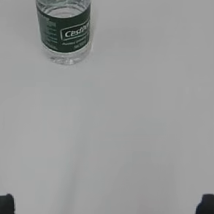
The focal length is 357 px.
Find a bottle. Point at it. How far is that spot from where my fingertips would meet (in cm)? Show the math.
Where the fingertips would meet: at (103, 207), depth ≈ 12.1 cm
Bottle: at (63, 23), depth ≈ 38.6 cm
Forward = object depth - fingertip depth = 38.6 - 12.1 = 26.5 cm
Right of the fingertips ≈ -4.6 cm
Down from the fingertips ≈ -14.2 cm
Straight-line distance = √(forward² + right² + down²) = √(26.5² + (-4.6)² + (-14.2)²) = 30.4 cm
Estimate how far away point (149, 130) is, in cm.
40.8
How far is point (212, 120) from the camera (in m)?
0.419
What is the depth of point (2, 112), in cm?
40.8
